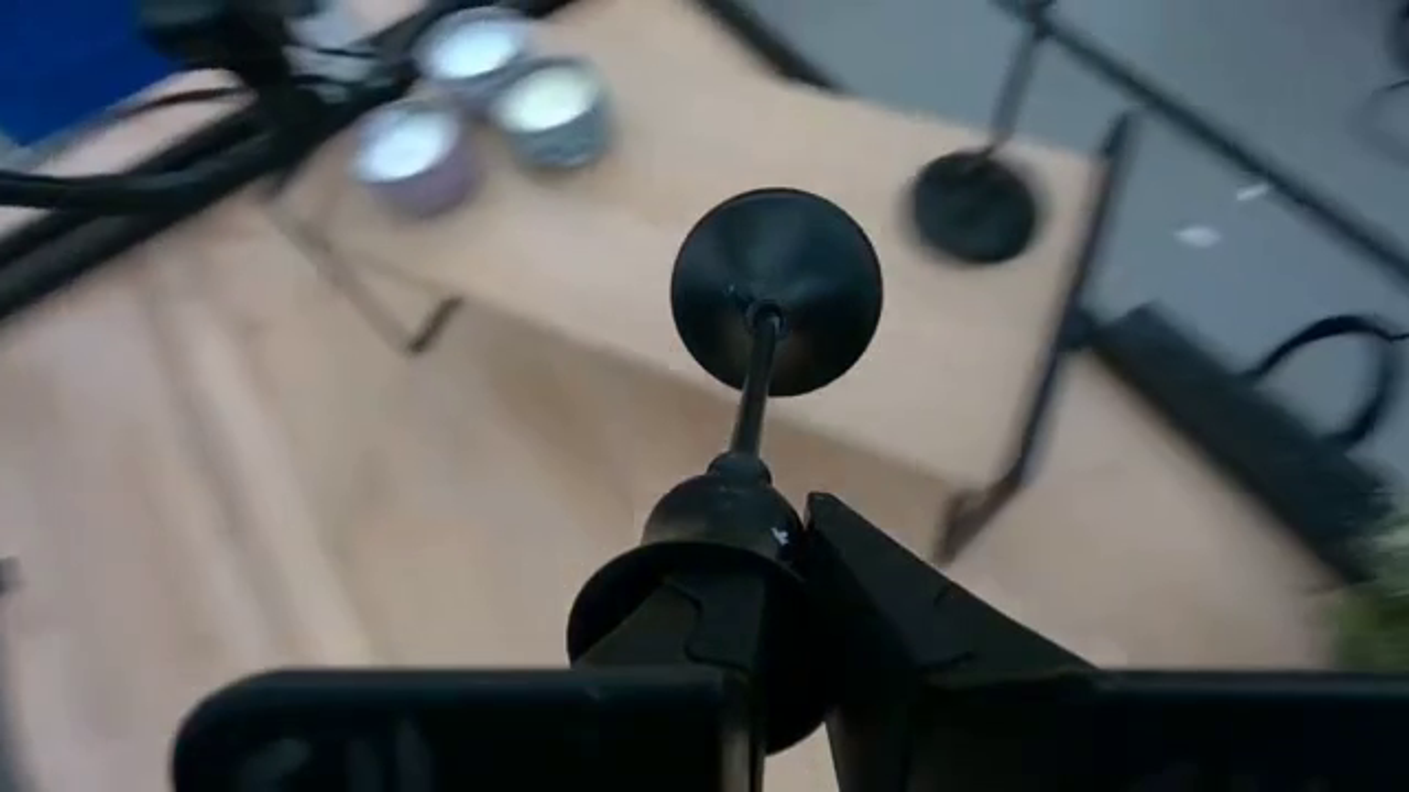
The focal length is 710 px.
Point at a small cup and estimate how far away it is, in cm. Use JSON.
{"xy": [551, 111], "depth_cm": 38.5}
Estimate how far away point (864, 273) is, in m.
0.17
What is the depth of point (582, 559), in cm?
46.7
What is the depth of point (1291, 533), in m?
0.42
